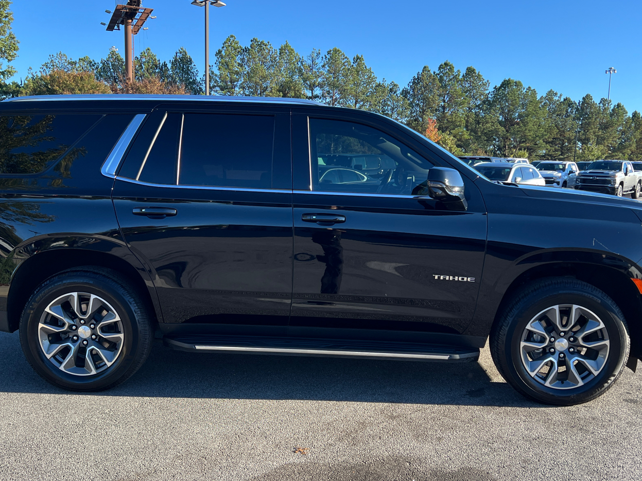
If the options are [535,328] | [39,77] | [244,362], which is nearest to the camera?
[535,328]

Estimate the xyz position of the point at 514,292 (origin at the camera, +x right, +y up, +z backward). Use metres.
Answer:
(1.29, -0.35, -3.97)

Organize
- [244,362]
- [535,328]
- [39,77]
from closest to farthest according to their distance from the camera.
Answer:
[535,328] < [244,362] < [39,77]

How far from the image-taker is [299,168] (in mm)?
3958

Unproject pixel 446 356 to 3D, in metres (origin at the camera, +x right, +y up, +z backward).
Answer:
(0.80, -0.75, -3.78)

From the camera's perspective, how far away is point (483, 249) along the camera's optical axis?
12.6 feet

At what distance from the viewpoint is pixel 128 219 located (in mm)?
3867

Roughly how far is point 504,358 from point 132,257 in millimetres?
2552

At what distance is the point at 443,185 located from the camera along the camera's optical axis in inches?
146

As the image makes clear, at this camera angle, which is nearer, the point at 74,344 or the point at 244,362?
the point at 74,344

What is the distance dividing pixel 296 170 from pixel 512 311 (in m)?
1.69

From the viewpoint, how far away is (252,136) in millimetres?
4024

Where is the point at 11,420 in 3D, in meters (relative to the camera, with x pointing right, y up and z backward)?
(-1.90, -1.11, -3.56)

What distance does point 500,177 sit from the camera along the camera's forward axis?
1839 cm

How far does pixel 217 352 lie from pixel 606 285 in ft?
8.85

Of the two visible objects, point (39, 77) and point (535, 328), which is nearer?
point (535, 328)

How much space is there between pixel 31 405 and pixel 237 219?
1.82 metres

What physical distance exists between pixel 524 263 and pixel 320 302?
1344 millimetres

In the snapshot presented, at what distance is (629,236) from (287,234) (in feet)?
7.24

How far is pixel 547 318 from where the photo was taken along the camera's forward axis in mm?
3904

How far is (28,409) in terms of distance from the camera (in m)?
3.73

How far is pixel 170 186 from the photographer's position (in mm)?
3924
